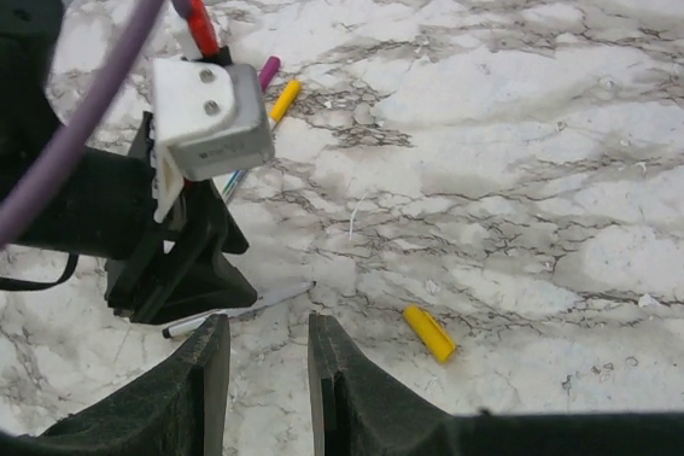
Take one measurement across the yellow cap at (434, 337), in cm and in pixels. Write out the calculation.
Physical size ≈ 4.0 cm
Opposite edges: (408, 307), (450, 355)
Apparent size = √((450 − 408)² + (355 − 307)²) = 64 px
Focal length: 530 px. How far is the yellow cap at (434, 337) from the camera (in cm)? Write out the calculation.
Distance from the camera = focal length × physical size / apparent size = 530 × 4.0 / 64 = 33.1 cm
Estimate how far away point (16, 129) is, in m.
0.206
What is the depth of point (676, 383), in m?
0.277
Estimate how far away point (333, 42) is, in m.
0.478
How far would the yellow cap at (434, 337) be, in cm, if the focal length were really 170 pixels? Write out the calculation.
Distance from the camera = focal length × physical size / apparent size = 170 × 4.0 / 64 = 10.6 cm
